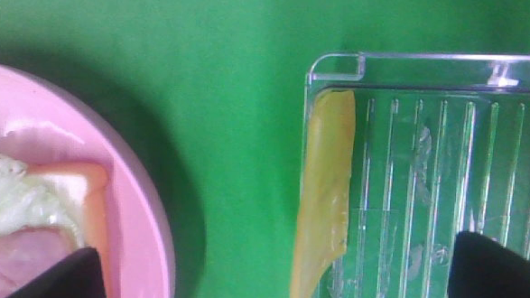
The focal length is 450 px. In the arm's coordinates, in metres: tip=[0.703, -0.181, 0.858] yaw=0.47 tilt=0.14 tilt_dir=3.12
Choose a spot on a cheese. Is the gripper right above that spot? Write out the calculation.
Cheese: at (322, 199)
Where the gripper would land: (291, 151)
Offset right in the image ≈ 0.016 m
Offset up in the image ≈ -0.007 m
Image right, in the arm's axes = (cos(yaw), sin(yaw)) = (cos(0.47), sin(0.47)) = (0.892, 0.453)
Image up, in the arm's axes = (-sin(yaw), cos(yaw)) = (-0.453, 0.892)
Move = offset right * image right + offset up * image up = 0.016 * (0.892, 0.453) + (-0.007) * (-0.453, 0.892) = (0.017, 0.001) m
Target = tip + move = (0.703, -0.181) + (0.017, 0.001) = (0.720, -0.180) m
Distance to move = sqrt(0.017^2 + 0.001^2) = 0.017 m
Lined up (within 0.02 m)? 0.017 < 0.02, so yes
